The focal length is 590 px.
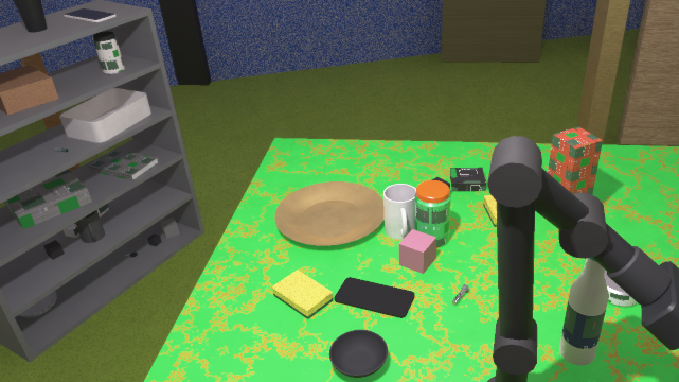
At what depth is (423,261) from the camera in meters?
1.175

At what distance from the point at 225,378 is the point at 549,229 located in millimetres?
750

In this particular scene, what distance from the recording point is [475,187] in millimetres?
1427

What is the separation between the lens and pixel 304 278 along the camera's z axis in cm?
117.5

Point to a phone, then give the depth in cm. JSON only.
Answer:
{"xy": [375, 297], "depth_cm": 113.6}

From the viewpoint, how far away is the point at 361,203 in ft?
4.630

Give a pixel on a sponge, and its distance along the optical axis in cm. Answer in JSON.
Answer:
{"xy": [302, 294], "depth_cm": 113.7}

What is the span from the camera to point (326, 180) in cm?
152.3

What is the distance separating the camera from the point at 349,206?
141.1cm

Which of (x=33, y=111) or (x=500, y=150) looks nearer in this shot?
(x=500, y=150)

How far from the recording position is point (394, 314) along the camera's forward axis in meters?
1.096

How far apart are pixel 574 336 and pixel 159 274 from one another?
1694 millimetres

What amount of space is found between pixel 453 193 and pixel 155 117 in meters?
1.181

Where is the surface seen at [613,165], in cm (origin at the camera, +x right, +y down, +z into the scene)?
(72.1, -6.8, 149.0)

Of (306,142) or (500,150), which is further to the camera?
(306,142)

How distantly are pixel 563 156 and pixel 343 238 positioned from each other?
50.8 centimetres

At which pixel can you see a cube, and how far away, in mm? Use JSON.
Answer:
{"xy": [417, 250], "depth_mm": 1169}

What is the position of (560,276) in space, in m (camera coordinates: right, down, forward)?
(0.446, 0.172, 1.155)

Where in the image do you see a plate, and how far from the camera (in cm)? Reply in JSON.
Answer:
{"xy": [329, 213], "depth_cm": 139.1}

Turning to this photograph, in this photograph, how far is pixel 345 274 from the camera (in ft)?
3.978

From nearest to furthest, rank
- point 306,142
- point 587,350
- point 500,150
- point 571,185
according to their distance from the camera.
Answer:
point 500,150, point 587,350, point 571,185, point 306,142
